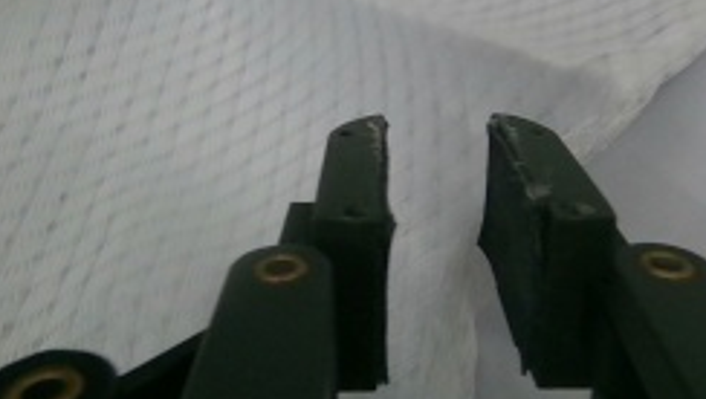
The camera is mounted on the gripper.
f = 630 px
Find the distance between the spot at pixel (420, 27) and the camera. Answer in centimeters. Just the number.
13.6

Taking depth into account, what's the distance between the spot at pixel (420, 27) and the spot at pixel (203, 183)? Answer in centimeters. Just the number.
5.9

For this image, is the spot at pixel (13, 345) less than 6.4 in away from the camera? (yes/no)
Yes.

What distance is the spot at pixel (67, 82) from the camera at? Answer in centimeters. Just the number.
16.7

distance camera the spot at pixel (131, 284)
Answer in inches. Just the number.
5.1

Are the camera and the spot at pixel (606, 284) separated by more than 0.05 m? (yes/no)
Yes.

